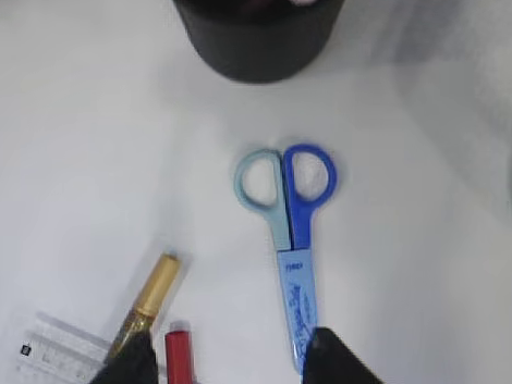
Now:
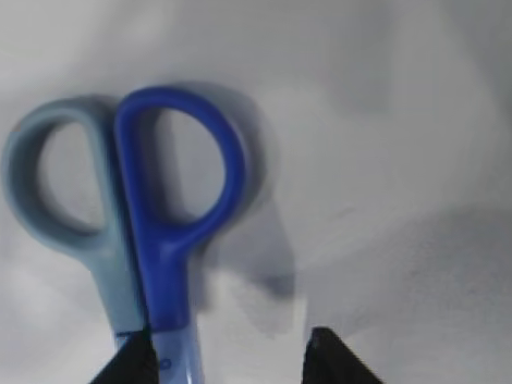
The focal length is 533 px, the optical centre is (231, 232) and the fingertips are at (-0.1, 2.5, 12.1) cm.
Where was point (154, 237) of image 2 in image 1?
[298, 204]
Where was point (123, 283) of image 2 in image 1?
[283, 227]
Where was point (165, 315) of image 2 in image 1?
[300, 242]
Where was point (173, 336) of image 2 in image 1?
[303, 252]
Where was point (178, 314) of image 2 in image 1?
[305, 242]
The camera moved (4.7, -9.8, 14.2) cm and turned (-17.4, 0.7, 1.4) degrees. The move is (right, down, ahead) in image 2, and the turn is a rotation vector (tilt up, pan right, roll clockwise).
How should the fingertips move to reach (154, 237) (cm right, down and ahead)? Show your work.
Match in image 1: (298, 204)
Lens distortion: small
Corrected for the turn = (298, 204) rotated by (17.4, -0.7, -1.4) degrees = (293, 32)
Disparity in y = 32 - 237 = -205 px
Pixels from centre = 32 - 232 = -200 px
Depth = (focal length * move down - pixels from centre * move ahead) / disparity = (533 * (-9.8) - (-200) * 14.2) / (-205) = (-5223.4 - (-2840)) / (-205) = -2383.4 / (-205) = 11.6 cm
Right of the camera = (x - centre x) * depth / focal length = (154 - 231) * 11.6 / 533 = -1.7 cm
Down from the camera = (y - centre y) * depth / focal length = (237 - 232) * 11.6 / 533 = 0.1 cm
From the fingertips = (right, down, depth) - fingertips = (-1.7, 0.1, 11.6) - (-0.1, 2.5, 12.1) = (-1.6, -2.4, -0.5) cm
Would closing now pinch that exact spot? no
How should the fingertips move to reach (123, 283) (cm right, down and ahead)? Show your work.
Match in image 1: (283, 227)
Lens distortion: small
Corrected for the turn = (283, 227) rotated by (17.4, -0.7, -1.4) degrees = (277, 58)
Disparity in y = 58 - 283 = -225 px
Pixels from centre = 58 - 232 = -174 px
Depth = (focal length * move down - pixels from centre * move ahead) / disparity = (533 * (-9.8) - (-174) * 14.2) / (-225) = (-5223.4 - (-2470.8)) / (-225) = -2752.6 / (-225) = 12.2 cm
Right of the camera = (x - centre x) * depth / focal length = (123 - 231) * 12.2 / 533 = -2.5 cm
Down from the camera = (y - centre y) * depth / focal length = (283 - 232) * 12.2 / 533 = 1.2 cm
From the fingertips = (right, down, depth) - fingertips = (-2.5, 1.2, 12.2) - (-0.1, 2.5, 12.1) = (-2.4, -1.3, 0.1) cm
Would closing now pinch that exact spot? maybe
